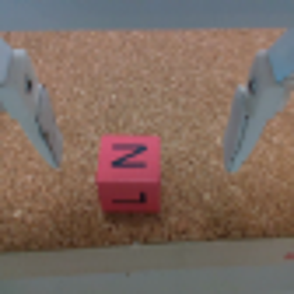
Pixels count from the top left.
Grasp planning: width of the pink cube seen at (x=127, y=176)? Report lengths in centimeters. 3.2 cm
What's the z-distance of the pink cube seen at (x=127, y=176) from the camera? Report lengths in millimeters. 195 mm
